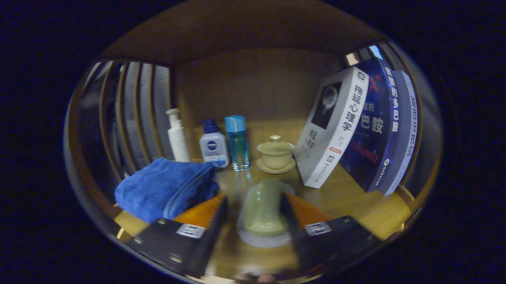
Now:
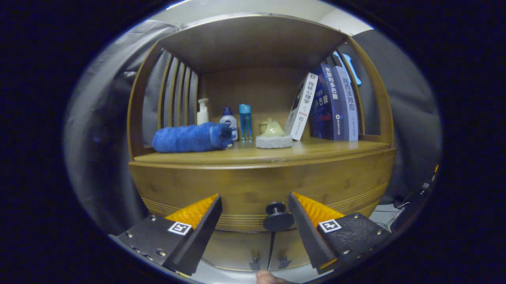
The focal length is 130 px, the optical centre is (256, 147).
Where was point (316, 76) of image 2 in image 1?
[366, 76]
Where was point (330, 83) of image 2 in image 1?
[393, 99]
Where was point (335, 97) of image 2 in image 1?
[395, 128]
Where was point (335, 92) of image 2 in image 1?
[396, 119]
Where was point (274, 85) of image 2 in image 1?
[286, 74]
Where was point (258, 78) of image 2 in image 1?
[260, 64]
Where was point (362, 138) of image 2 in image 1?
[397, 191]
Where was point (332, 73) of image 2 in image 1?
[395, 79]
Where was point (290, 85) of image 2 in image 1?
[310, 76]
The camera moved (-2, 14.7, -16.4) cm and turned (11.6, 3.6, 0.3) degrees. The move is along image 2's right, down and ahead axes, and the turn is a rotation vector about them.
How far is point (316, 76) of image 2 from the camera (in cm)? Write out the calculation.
In image 1: (366, 76)
Lens distortion: too large to triangulate
Depth ≈ 31.5 cm
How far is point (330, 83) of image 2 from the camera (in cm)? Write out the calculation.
In image 1: (393, 99)
Lens distortion: too large to triangulate
Depth ≈ 27.9 cm
